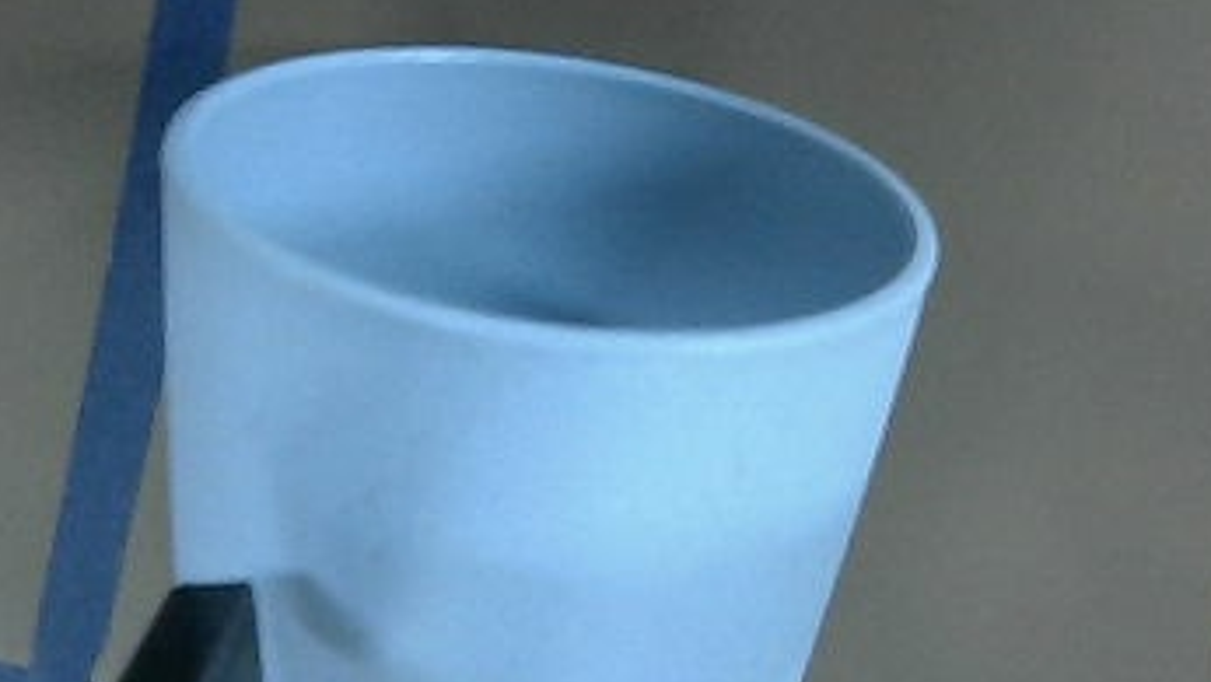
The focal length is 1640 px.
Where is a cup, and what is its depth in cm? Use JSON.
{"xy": [537, 330], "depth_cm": 13.6}
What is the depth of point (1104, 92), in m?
0.208
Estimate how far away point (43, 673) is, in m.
0.235
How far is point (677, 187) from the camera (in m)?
0.202
